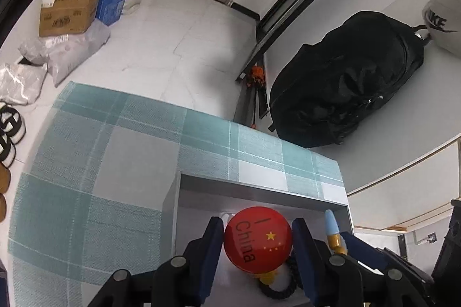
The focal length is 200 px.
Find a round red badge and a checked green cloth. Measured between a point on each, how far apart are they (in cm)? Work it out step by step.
Round red badge: at (257, 243), depth ≈ 11.2 cm
Checked green cloth: at (94, 200), depth ≈ 12.4 cm
Difference across the image ≈ 13.5 cm
Depth difference = 12.4 - 11.2 = 1.2 cm
Straight-line distance = sqrt(difference across the image^2 + depth difference^2) = sqrt(13.5^2 + 1.2^2) = 13.6 cm
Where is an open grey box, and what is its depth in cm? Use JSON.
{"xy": [263, 192], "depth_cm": 15.6}
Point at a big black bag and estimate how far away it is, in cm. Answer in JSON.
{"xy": [341, 83], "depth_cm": 36.5}
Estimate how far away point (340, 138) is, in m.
0.449
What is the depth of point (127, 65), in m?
0.653
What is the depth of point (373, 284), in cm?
6.4
